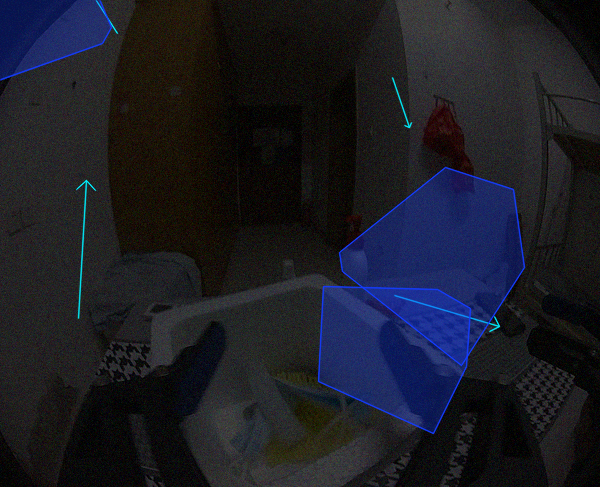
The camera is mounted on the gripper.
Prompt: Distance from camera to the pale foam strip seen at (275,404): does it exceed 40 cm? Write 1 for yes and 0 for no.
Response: 0

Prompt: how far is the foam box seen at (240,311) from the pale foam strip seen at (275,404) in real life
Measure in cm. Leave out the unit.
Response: 10

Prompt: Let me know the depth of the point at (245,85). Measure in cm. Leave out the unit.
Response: 288

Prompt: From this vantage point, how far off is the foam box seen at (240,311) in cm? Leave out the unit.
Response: 20

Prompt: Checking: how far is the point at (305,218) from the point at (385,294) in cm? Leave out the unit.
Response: 336

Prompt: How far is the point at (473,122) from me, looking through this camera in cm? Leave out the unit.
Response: 113

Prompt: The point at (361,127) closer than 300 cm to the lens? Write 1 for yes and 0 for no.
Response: 1

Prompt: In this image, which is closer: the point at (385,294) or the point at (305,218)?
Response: point at (385,294)

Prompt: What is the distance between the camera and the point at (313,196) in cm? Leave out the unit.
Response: 359

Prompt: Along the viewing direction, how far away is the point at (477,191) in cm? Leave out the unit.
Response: 136

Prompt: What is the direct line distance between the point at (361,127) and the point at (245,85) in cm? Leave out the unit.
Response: 250

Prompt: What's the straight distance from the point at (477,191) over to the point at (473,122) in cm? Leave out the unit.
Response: 55

